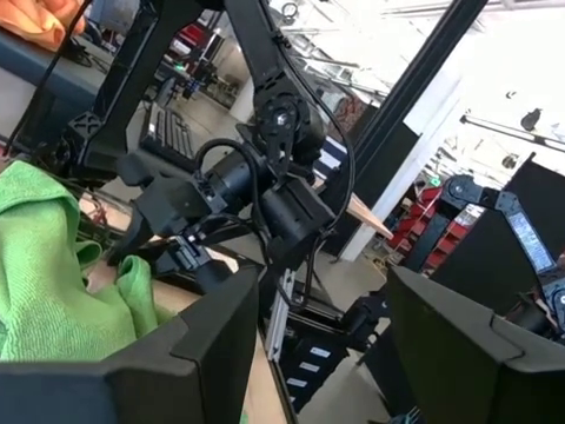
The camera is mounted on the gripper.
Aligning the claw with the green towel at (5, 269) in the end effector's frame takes 23.3 cm to the left and 8.5 cm down.
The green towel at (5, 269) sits 29.8 cm from the gripper's fingertips.
